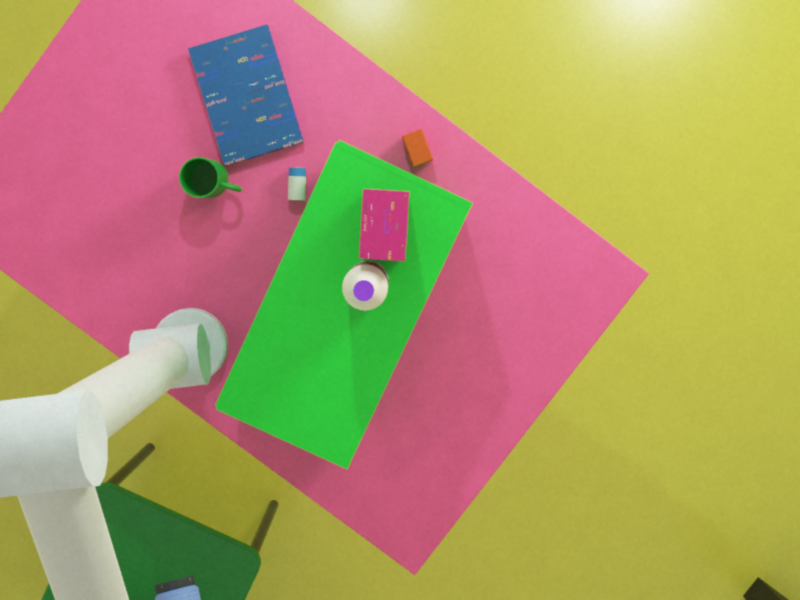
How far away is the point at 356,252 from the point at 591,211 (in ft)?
4.39

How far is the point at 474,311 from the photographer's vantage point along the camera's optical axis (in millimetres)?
2022

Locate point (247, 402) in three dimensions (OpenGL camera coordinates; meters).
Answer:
(-0.249, -0.167, -1.717)

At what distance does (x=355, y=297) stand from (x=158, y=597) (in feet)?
1.96

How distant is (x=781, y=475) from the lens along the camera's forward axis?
294.6cm

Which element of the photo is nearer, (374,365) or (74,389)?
(74,389)

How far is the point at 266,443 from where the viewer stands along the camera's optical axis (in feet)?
6.70

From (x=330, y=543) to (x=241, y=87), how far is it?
147.7 cm

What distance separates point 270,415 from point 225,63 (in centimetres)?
68.2

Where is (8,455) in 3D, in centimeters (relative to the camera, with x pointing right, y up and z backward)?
(-41.7, -16.6, -112.0)

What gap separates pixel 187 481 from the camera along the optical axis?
9.667 feet

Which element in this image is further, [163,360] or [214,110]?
[214,110]

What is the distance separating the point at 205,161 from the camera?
1992 mm

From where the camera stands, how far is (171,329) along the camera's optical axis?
182.2 cm

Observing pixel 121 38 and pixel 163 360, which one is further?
pixel 121 38

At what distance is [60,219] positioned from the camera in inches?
79.00

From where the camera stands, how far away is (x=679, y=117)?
286.2cm

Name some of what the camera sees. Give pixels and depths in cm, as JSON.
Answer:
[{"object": "box", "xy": [384, 224], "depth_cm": 152.7}, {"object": "mug", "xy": [205, 178], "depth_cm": 199.6}]
